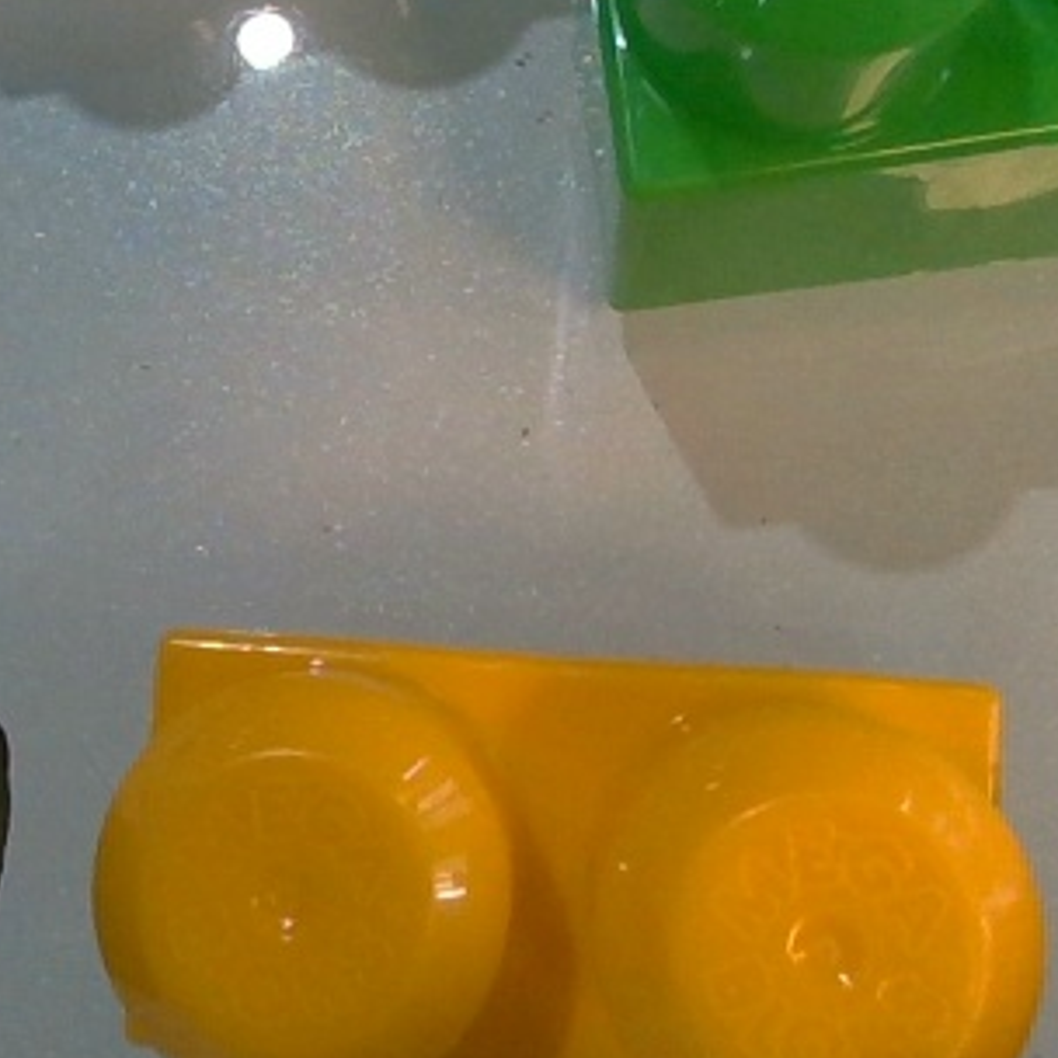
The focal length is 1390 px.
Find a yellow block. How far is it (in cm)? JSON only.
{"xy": [736, 892], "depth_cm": 7.8}
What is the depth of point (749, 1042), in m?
0.077
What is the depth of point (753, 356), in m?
0.147
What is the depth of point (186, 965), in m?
0.080
